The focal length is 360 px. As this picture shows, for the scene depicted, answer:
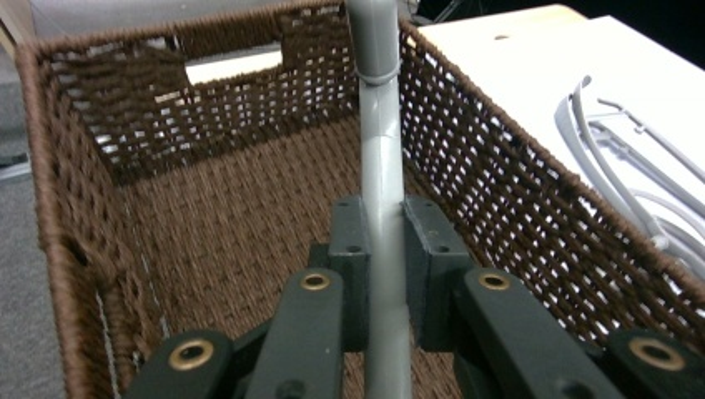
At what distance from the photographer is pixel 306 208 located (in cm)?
30.6

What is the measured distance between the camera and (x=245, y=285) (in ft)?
0.85

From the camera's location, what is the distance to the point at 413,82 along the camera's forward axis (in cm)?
30.8

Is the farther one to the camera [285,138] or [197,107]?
[285,138]

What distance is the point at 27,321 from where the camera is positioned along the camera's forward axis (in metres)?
0.76

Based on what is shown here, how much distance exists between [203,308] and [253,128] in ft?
0.56

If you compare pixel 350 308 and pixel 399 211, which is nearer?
pixel 350 308

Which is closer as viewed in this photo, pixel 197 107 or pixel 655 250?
pixel 655 250

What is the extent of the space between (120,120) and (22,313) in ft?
2.60

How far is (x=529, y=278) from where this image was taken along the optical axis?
267mm

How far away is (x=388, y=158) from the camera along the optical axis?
4.94 inches

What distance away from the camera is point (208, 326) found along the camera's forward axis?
239 mm

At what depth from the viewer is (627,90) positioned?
542 millimetres

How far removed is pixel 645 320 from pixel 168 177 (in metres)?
0.34

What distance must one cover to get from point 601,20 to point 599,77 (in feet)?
0.68

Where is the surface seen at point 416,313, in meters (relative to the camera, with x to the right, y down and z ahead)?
(0.015, 0.027, 0.087)

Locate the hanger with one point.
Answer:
(379, 167)

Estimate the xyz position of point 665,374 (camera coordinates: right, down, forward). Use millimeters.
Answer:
(45, 25, 52)
